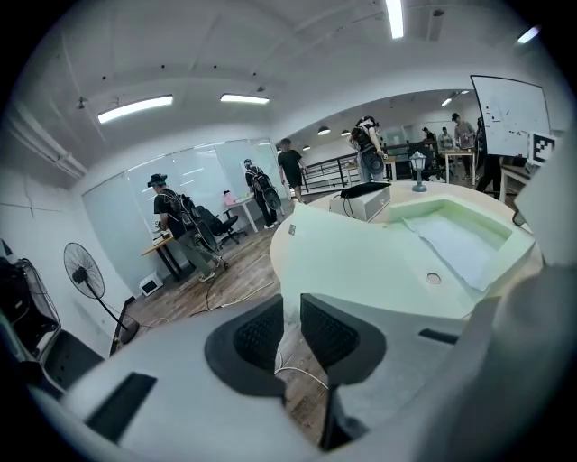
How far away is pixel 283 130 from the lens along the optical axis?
3907mm

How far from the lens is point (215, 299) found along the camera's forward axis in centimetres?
134.0

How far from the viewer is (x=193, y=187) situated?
2.659 meters

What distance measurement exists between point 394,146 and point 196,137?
190.23 inches

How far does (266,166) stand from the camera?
4.274 meters

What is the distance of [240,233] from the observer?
303.8cm

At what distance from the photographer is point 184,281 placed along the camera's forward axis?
1.848m

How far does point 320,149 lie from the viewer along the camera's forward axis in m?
4.440

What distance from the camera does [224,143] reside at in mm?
3102

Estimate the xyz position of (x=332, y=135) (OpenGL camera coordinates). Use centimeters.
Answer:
(139.2, 314.0, -395.8)

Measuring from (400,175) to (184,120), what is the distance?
5.468m

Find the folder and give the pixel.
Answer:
[379, 262]

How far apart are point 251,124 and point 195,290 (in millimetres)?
4651

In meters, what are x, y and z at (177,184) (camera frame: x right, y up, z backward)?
(-2.487, 0.971, -2.388)

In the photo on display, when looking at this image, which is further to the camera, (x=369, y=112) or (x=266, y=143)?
(x=266, y=143)

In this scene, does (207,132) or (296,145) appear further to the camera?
(296,145)

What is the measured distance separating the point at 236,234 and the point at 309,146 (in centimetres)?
410.7

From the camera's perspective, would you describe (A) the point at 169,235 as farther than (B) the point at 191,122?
No
